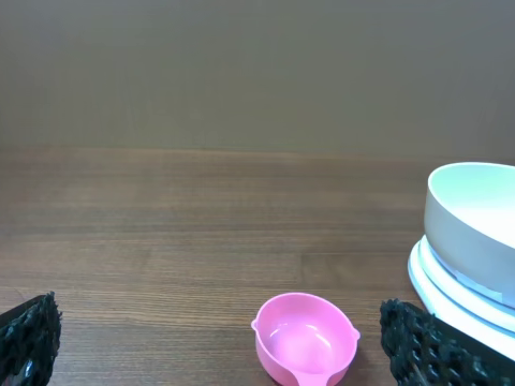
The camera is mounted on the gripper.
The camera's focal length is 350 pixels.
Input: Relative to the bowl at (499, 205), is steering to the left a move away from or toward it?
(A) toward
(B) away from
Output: B
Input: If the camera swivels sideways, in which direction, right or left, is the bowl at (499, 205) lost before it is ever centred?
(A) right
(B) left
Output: B
